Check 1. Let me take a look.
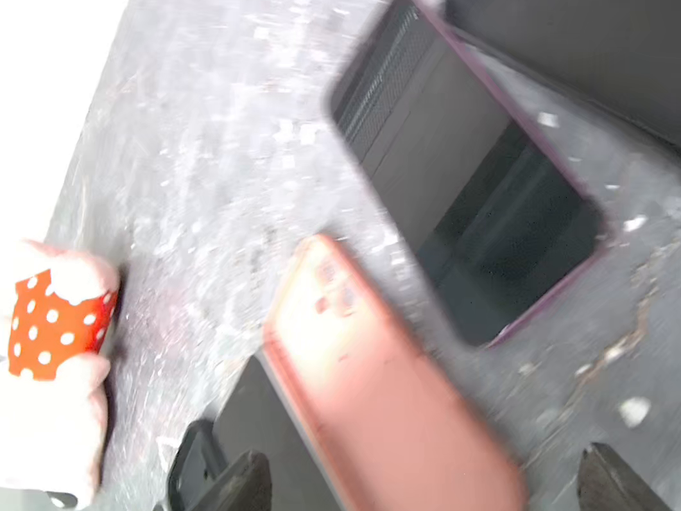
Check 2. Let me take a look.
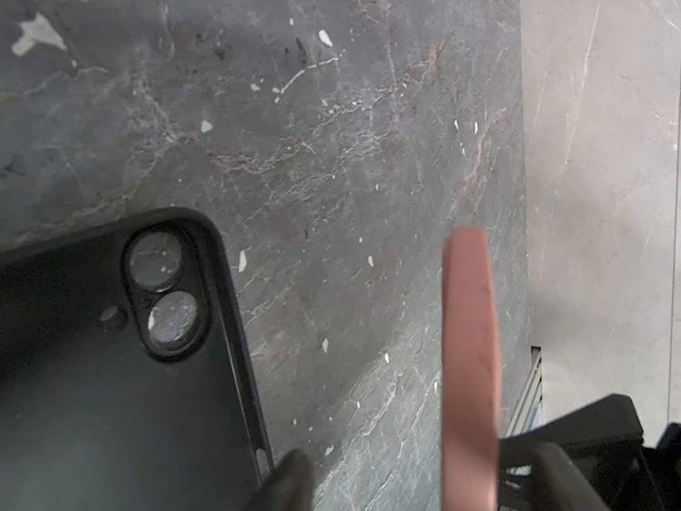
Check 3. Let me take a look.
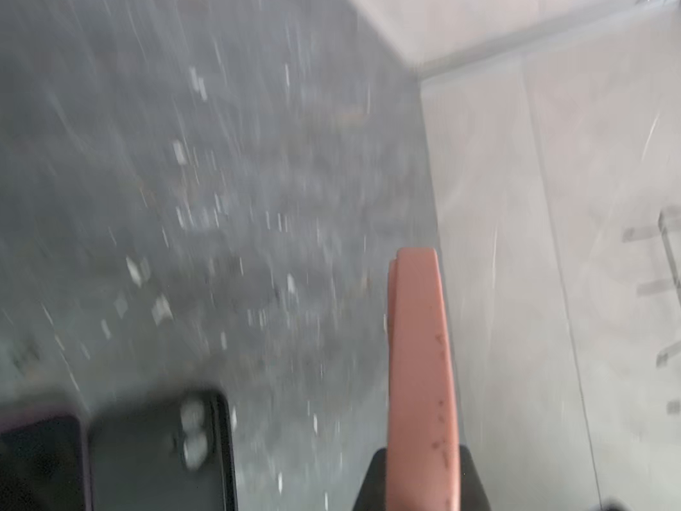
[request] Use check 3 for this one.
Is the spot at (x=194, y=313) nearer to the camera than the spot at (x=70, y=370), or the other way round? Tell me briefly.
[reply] Closer: the spot at (x=70, y=370)
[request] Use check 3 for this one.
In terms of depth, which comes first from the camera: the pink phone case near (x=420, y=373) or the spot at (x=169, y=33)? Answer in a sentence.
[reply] I'd say the pink phone case near (x=420, y=373).
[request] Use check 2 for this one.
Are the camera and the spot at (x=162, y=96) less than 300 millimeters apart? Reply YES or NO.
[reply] YES
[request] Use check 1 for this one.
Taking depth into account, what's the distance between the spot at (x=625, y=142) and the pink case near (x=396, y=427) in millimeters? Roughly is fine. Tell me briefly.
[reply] About 141 millimeters, straight-line.
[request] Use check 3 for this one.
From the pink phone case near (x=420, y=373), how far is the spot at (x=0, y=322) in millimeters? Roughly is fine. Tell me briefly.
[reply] approx 191 millimeters
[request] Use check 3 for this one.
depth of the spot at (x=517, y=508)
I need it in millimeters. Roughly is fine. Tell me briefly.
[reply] Estimated at 664 millimeters.
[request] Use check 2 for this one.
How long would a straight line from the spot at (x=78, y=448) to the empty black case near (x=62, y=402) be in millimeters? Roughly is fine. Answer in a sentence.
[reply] It comes to 13 millimeters.
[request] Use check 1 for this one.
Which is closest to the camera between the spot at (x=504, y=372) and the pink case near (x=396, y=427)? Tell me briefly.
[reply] The spot at (x=504, y=372), it seems.
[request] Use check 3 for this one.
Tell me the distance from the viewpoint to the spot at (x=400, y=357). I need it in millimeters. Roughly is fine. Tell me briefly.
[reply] Roughly 84 millimeters from the viewpoint.
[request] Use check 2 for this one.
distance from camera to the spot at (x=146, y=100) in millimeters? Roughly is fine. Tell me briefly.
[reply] Looks like 134 millimeters.
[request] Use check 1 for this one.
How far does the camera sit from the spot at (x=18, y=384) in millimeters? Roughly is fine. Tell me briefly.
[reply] About 402 millimeters.
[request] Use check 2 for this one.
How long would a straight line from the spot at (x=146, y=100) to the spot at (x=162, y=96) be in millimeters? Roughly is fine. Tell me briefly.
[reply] Approximately 5 millimeters.
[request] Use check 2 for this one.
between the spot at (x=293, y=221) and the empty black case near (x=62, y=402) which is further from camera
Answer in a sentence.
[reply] The farther one is the spot at (x=293, y=221).
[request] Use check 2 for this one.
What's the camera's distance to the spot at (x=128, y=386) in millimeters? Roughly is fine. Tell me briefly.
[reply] Roughly 134 millimeters.
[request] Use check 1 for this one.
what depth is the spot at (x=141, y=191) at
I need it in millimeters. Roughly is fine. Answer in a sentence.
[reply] It's about 425 millimeters away.
